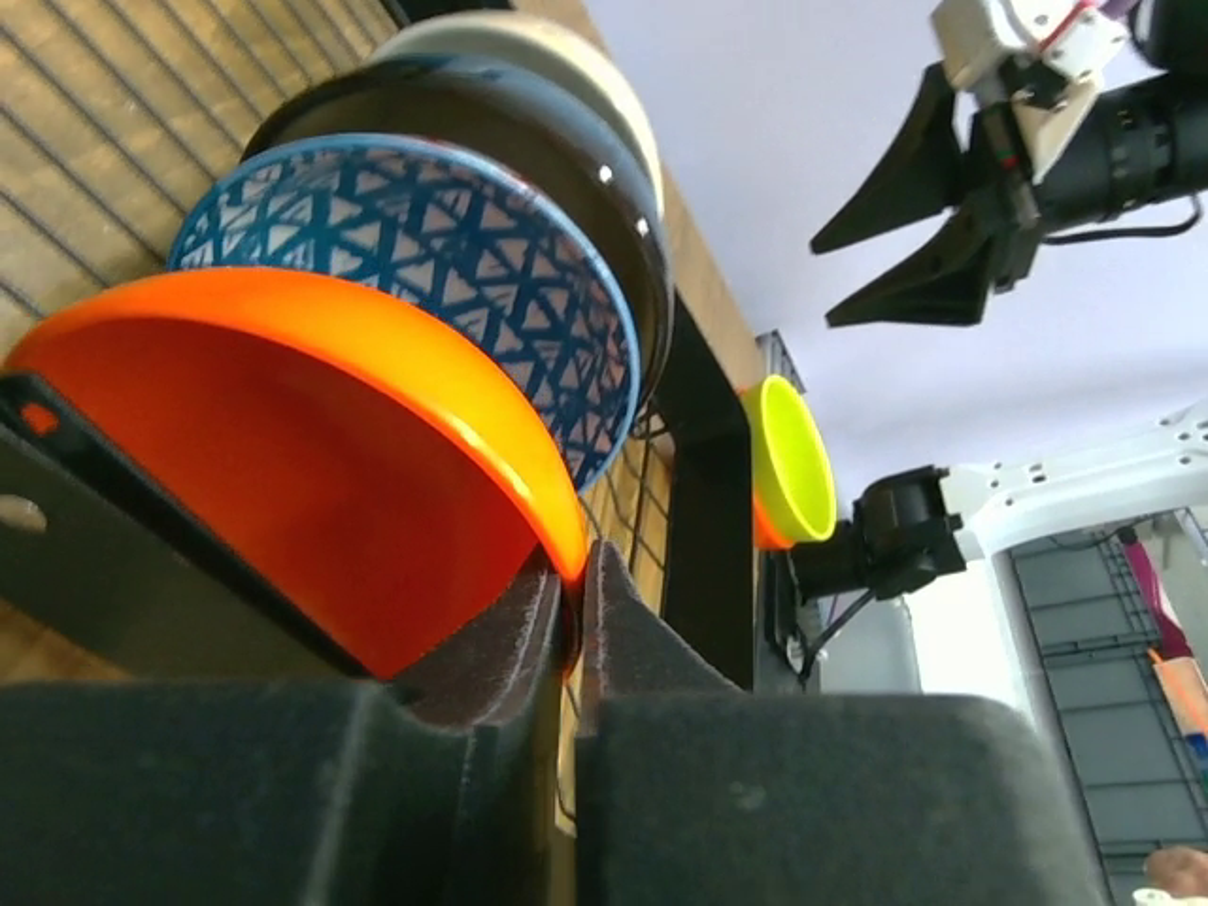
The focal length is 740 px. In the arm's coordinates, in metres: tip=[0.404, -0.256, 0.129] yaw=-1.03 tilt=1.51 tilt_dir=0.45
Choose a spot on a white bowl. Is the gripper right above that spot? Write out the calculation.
White bowl: pixel (521, 38)
Spot straight below the gripper: (394, 611)
Error right in the picture: about -0.029 m, ignoring height (the point only appears right of the landing spot because of the viewpoint)
Error up in the picture: about 0.159 m
Picture right, in the arm's axes = (cos(yaw), sin(yaw)) = (cos(-1.03), sin(-1.03)) = (0.515, -0.857)
Picture up, in the arm's axes = (-sin(yaw), cos(yaw)) = (0.857, 0.515)
Move = error right * picture right + error up * picture up = -0.029 * (0.515, -0.857) + 0.159 * (0.857, 0.515) = (0.121, 0.107) m
Target = tip + move = (0.404, -0.256) + (0.121, 0.107) = (0.525, -0.149) m
Length of the move = sqrt(0.121^2 + 0.107^2) = 0.162 m
Lined up (within 0.02 m)? 0.162 >= 0.02, so no
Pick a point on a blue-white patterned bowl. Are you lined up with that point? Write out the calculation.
Blue-white patterned bowl: pixel (412, 218)
Spot straight below the gripper: (394, 611)
Error right in the picture: about -0.031 m, ignoring height (the point only appears right of the landing spot because of the viewpoint)
Error up in the picture: about 0.098 m
Picture right, in the arm's axes = (cos(yaw), sin(yaw)) = (cos(-1.03), sin(-1.03)) = (0.515, -0.857)
Picture up, in the arm's axes = (-sin(yaw), cos(yaw)) = (0.857, 0.515)
Move = error right * picture right + error up * picture up = -0.031 * (0.515, -0.857) + 0.098 * (0.857, 0.515) = (0.068, 0.077) m
Target = tip + move = (0.404, -0.256) + (0.068, 0.077) = (0.472, -0.179) m
Length of the move = sqrt(0.068^2 + 0.077^2) = 0.103 m
Lined up (within 0.02 m)? 0.103 >= 0.02, so no
